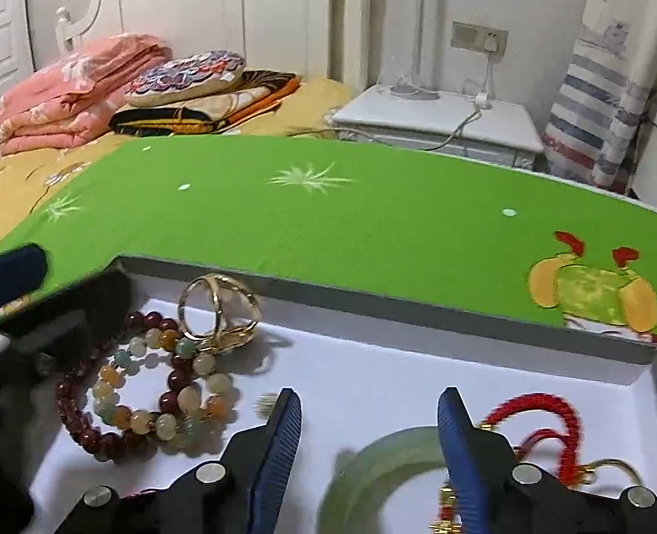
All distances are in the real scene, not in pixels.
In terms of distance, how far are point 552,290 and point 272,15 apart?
1.337 metres

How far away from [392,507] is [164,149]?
431 millimetres

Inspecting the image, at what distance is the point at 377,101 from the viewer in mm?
1051

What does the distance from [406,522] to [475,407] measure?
59 millimetres

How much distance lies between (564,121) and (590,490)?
3.167ft

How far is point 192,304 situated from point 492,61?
123.5 centimetres

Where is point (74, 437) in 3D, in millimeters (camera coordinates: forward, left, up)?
(140, 121, -74)

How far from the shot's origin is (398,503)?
12.4cm

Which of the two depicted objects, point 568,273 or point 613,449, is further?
point 568,273

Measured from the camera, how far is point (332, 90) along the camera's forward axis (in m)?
1.147

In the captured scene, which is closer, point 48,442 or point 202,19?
point 48,442

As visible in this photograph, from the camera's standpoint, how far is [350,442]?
0.146 m

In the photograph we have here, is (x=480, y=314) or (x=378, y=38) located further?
(x=378, y=38)

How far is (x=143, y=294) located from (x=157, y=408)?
2.95 inches

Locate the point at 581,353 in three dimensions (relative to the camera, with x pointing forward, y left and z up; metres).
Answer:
(0.148, -0.115, -0.038)

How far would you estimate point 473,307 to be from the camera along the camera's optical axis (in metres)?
0.203

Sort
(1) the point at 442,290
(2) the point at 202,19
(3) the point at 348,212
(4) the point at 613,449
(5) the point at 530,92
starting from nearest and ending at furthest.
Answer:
(4) the point at 613,449 → (1) the point at 442,290 → (3) the point at 348,212 → (5) the point at 530,92 → (2) the point at 202,19

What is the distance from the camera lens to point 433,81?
1.159 metres

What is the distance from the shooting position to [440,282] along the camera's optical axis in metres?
0.220

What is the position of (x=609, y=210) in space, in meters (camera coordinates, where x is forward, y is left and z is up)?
(0.285, -0.251, 0.058)

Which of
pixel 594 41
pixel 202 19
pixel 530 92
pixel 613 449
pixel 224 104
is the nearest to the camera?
pixel 613 449

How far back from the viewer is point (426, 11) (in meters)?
1.020

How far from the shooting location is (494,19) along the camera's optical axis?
3.152 ft
